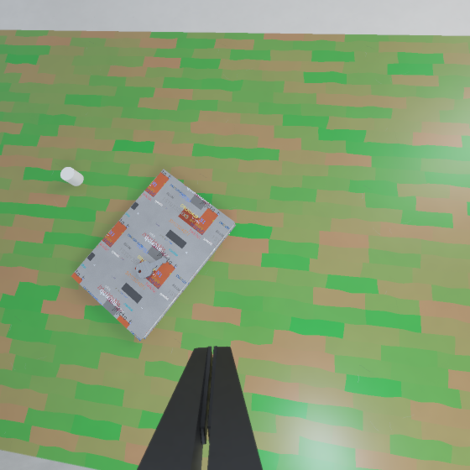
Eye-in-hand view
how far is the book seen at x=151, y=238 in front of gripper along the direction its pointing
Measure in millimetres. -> 241 mm
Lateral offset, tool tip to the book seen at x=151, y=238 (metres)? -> 0.093 m left
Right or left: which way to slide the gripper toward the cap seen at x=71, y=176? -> Left
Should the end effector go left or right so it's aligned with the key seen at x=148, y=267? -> Left
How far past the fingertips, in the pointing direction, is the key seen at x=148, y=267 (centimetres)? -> 21.9 cm
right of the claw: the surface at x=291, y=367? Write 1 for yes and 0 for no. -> 1
